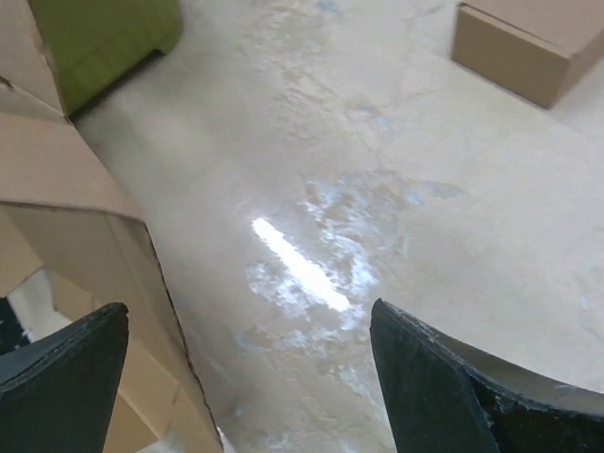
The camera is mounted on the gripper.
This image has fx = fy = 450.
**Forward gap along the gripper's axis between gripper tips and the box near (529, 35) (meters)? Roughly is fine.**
0.23 m

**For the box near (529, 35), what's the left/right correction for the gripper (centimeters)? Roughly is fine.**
right by 19 cm

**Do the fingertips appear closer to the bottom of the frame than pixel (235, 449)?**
no

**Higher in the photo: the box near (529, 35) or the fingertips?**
the box near (529, 35)

